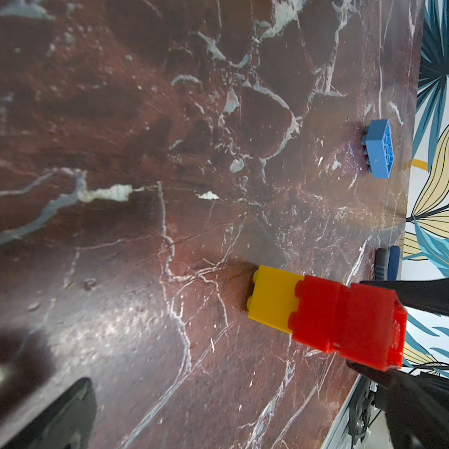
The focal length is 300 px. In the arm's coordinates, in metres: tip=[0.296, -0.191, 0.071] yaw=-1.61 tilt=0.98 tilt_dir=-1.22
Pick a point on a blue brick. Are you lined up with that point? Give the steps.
Blue brick: pixel (378, 147)
Spot straight below the gripper: (137, 334)
Offset right in the picture ≈ 0.310 m
Offset up in the picture ≈ 0.092 m
Picture right, in the arm's axes = (cos(yaw), sin(yaw)) = (cos(-1.61), sin(-1.61)) = (-0.039, -0.999)
Picture up, in the arm's axes = (-sin(yaw), cos(yaw)) = (0.999, -0.039)
Move = offset right × picture right + offset up × picture up = 0.310 × (-0.039, -0.999) + 0.092 × (0.999, -0.039) = (0.080, -0.313) m
Goal = tip + move = (0.296, -0.191) + (0.080, -0.313) = (0.376, -0.504) m
Distance to move = √(0.080² + (-0.313)²) = 0.323 m
Lined up (within 0.02 m)? 0.323 ≥ 0.02, so no
